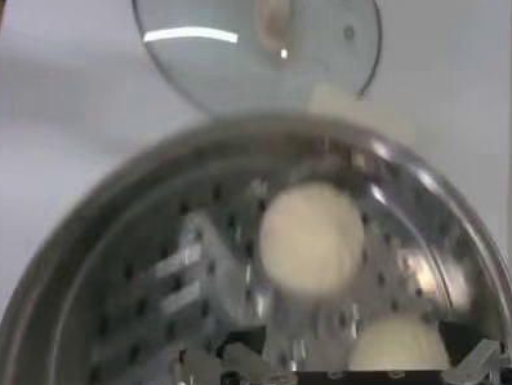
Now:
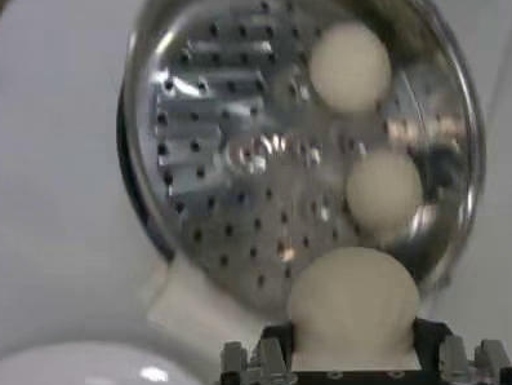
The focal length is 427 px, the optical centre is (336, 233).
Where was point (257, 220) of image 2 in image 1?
out of view
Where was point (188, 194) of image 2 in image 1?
out of view
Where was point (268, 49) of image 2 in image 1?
[204, 256]
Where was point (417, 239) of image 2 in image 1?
out of view
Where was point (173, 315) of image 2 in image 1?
out of view
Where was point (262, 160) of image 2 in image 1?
out of view
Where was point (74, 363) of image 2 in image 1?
out of view
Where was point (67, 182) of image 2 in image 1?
out of view
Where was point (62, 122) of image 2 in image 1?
hidden
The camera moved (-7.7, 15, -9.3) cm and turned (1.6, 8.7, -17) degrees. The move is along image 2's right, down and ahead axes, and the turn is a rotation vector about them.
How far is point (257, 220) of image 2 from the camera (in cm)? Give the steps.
Match in image 1: out of view, so can't triangulate
Depth by eye ≈ 35.7 cm
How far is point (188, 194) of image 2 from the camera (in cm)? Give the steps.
Match in image 1: out of view, so can't triangulate
Depth by eye ≈ 33.0 cm
